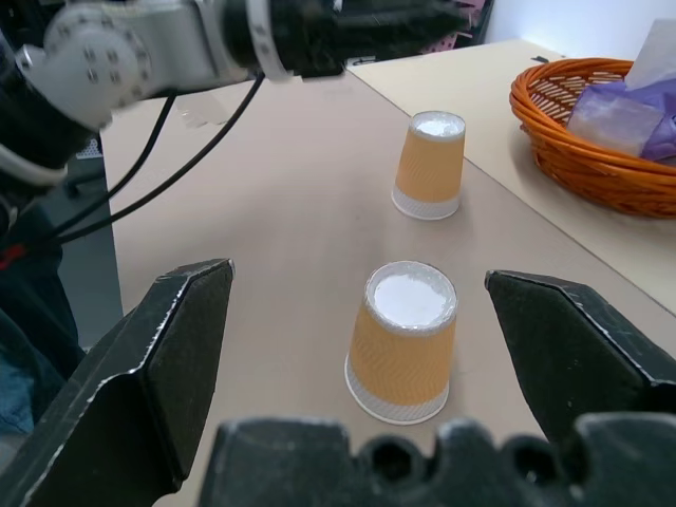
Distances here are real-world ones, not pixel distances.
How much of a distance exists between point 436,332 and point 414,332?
0.50 inches

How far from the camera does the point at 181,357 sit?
68 mm

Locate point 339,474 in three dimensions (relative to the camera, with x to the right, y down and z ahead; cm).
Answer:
(0.1, 2.5, 4.6)

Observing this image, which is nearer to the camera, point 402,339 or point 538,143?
point 402,339

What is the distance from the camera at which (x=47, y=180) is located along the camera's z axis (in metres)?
0.267

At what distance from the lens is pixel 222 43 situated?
0.825ft

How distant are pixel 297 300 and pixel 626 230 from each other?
12.69 inches

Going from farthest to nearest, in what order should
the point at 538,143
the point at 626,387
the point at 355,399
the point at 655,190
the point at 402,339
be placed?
the point at 538,143
the point at 655,190
the point at 355,399
the point at 402,339
the point at 626,387

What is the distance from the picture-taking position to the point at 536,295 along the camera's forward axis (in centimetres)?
8.3

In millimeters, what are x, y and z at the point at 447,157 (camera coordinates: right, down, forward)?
(105, -86, 378)

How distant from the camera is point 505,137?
20.87 inches

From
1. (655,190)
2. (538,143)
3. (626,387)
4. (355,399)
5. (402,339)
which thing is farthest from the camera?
(538,143)

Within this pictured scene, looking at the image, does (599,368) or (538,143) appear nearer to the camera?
(599,368)

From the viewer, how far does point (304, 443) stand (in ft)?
0.164

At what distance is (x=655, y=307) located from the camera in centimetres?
32.7

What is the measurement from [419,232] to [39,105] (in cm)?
30.4

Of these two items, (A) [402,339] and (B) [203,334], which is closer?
(B) [203,334]

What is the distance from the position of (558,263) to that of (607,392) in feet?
1.115

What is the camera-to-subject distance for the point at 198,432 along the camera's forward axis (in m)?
0.075

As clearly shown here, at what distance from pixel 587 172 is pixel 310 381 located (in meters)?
0.322

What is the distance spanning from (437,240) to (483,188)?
0.108 m

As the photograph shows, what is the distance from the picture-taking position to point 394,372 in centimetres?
23.9

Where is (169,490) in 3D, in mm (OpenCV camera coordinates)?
(-27, 39, 68)
